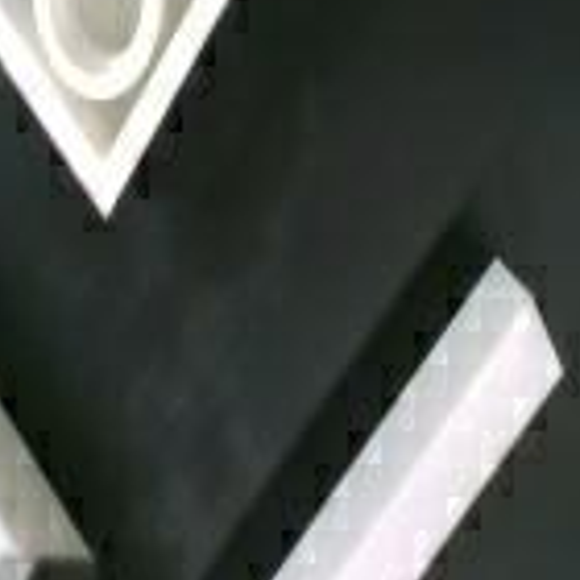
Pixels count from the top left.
| sensor-to-point at x=2, y=151 distance | 8.6 inches. |
| the point at x=229, y=39 range from camera | 8.6 inches. |
| camera-to-point at x=312, y=300 distance | 9.3 inches. |
| depth to the point at x=167, y=345 | 9.2 inches. |
| range to the point at x=441, y=122 | 9.0 inches. |
